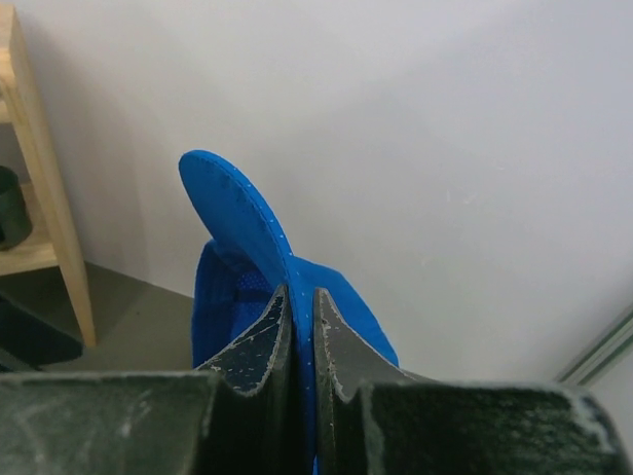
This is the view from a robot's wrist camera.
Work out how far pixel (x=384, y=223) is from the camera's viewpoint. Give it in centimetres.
59.1 cm.
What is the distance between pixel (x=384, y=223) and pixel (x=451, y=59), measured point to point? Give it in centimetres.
23.5 cm.
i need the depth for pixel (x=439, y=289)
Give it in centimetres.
63.6 cm.
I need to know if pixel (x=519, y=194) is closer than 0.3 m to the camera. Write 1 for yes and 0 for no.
0
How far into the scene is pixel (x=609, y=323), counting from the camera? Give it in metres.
0.585 m.
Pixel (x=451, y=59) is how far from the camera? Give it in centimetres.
44.4 cm.
